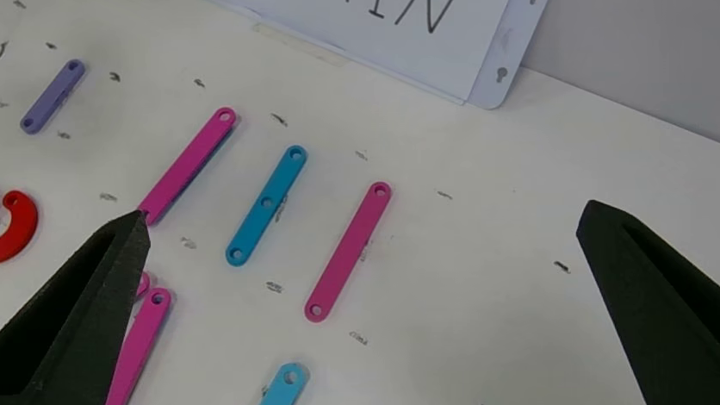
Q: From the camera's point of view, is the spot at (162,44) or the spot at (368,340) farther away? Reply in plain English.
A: The spot at (162,44), I'd say.
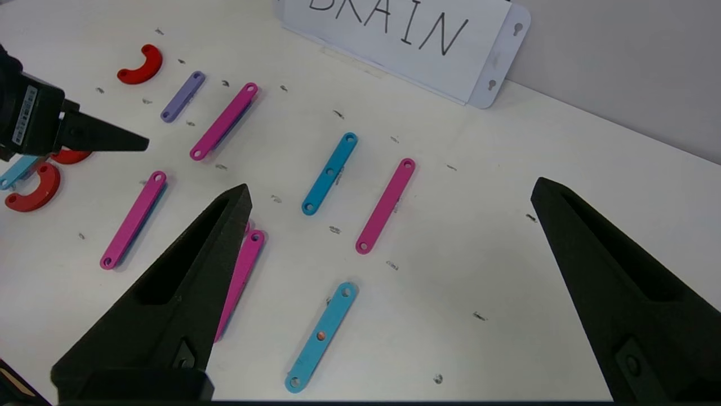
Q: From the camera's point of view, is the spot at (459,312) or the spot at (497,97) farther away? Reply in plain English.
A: The spot at (497,97), I'd say.
